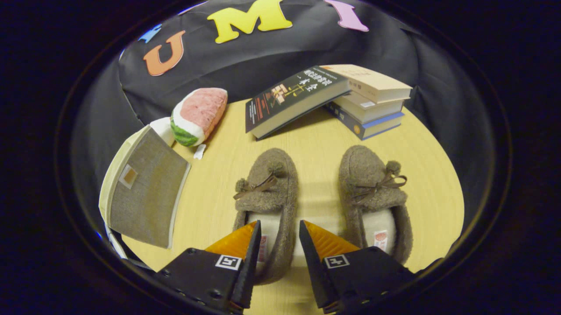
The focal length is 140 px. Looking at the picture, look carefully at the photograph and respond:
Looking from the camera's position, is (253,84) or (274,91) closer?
(274,91)

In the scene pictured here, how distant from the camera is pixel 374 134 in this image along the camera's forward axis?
280mm

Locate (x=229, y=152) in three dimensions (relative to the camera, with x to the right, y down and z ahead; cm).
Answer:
(-14.1, -2.2, 33.9)

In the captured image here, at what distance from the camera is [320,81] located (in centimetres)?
27.6

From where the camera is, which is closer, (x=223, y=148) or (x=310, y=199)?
(x=310, y=199)

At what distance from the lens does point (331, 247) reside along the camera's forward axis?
0.083m

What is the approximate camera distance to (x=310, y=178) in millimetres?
244

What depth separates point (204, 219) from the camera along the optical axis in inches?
8.69

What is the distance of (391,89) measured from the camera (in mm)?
201

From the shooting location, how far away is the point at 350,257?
0.198 feet

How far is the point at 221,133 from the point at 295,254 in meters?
0.409

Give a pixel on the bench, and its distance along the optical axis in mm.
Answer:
(315, 144), 303 mm

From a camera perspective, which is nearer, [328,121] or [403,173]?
[403,173]

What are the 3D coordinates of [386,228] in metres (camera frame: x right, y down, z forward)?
(0.143, 0.112, 0.134)

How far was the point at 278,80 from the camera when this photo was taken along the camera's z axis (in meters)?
0.540

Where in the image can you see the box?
[144,192]

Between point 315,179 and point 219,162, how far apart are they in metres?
0.231

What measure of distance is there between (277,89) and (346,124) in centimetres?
21.7

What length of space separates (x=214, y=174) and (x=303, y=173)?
7.90 inches
